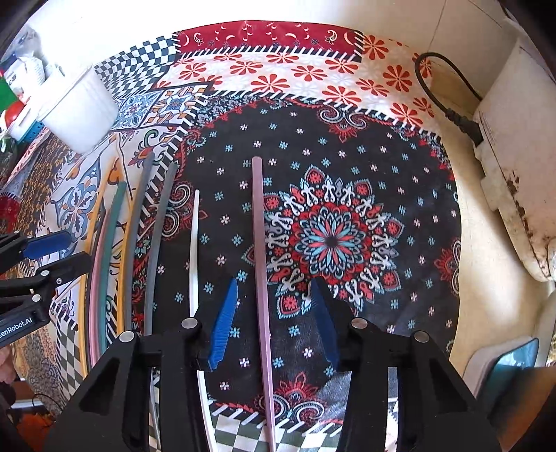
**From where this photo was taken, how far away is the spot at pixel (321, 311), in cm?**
Approximately 9.1 cm.

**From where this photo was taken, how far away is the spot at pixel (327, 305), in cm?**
Approximately 8.8 cm.

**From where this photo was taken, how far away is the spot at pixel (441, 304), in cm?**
Approximately 11.3 cm.

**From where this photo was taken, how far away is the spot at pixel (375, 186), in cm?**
Approximately 14.4 cm.

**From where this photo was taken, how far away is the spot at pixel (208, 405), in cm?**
Approximately 10.3 cm.

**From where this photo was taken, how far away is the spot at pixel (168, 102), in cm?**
Approximately 18.9 cm.

